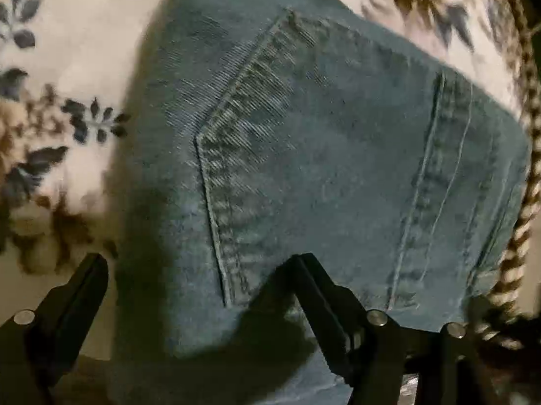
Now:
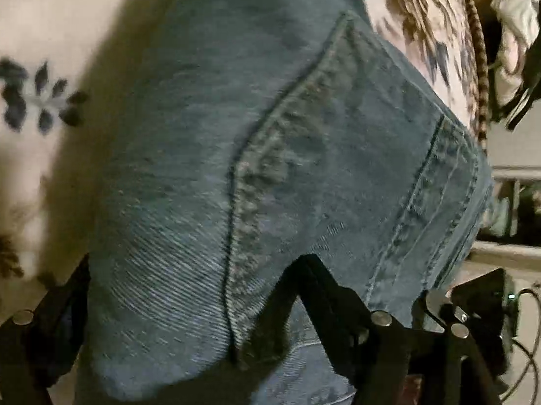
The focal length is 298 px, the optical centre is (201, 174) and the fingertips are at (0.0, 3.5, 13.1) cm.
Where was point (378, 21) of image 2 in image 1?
[362, 2]
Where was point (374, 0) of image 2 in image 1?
out of view
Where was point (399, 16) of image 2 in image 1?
out of view
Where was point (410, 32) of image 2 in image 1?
[407, 3]
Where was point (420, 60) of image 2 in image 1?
[424, 28]
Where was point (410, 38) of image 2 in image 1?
[407, 9]
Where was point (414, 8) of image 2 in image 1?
out of view
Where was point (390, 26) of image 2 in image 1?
[377, 4]
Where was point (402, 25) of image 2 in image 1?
out of view
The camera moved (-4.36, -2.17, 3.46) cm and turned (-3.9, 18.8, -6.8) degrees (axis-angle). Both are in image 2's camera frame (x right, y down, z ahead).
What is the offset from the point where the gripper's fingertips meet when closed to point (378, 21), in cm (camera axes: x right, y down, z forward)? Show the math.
Same point in image 1: (362, 2)
Lens distortion: large, but it mostly cancels out here
With the camera's turn undone = (362, 2) rotated by (3.9, -18.8, 6.8) degrees = (273, 10)
Disparity in x = 273 - 378 = -105 px
Pixels from centre = 273 - 201 = 72 px
Depth = (focal length * move right - pixels from centre * move ahead) / disparity = (298 * (-4.36) - 72 * 3.46) / (-105) = (-1299.28 - 249.12) / (-105) = -1548.4 / (-105) = 14.7 cm
Right of the camera ≈ 11.4 cm
Down from the camera ≈ -9.8 cm
Offset = (right, down, depth) - fingertips = (11.4, -9.8, 14.7) - (0.0, 3.5, 13.1) = (11.4, -13.3, 1.6) cm
Between the fingers? no
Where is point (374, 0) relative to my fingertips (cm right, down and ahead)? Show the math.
Same point in image 1: out of view, so can't triangulate
Depth by eye ≈ 15.1 cm
Right of the camera ≈ 11.8 cm
Down from the camera ≈ -11.9 cm
Offset = (right, down, depth) - fingertips = (11.8, -11.9, 15.1) - (0.0, 3.5, 13.1) = (11.8, -15.4, 2.0) cm
Between the fingers? no
